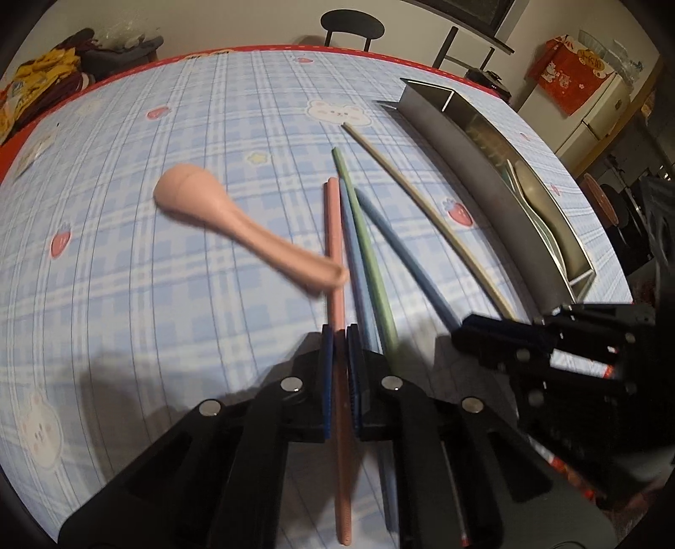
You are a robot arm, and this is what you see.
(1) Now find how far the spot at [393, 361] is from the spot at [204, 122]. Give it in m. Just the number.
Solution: 0.244
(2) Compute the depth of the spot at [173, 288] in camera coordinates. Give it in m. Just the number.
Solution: 0.122
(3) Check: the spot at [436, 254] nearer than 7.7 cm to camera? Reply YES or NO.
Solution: NO
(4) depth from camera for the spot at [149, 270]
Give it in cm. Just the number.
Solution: 12.2
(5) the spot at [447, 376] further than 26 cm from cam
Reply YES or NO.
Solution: NO
